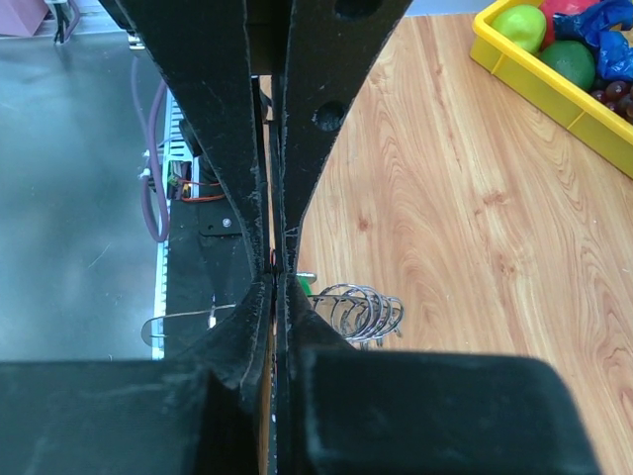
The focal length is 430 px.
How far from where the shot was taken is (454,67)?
62.8 cm

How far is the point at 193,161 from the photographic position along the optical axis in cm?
53.8

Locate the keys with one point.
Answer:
(304, 286)

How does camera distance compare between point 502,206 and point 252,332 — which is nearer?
point 252,332

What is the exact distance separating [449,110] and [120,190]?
1.481 ft

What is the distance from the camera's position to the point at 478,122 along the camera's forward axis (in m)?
0.592

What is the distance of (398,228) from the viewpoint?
1.717ft

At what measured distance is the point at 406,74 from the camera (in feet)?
2.028

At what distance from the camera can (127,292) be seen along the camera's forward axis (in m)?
0.466

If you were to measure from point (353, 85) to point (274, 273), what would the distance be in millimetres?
72

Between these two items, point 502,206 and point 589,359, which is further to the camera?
point 502,206

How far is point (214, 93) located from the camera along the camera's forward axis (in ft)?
0.285

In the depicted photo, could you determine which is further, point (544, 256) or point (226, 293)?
point (544, 256)

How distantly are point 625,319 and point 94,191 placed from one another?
2.088 ft

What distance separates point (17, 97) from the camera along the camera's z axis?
56.1cm

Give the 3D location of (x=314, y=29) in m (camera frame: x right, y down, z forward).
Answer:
(-0.001, -0.037, 0.076)

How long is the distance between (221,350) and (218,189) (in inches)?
17.97

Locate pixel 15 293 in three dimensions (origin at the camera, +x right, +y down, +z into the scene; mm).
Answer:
(-349, 65, 456)
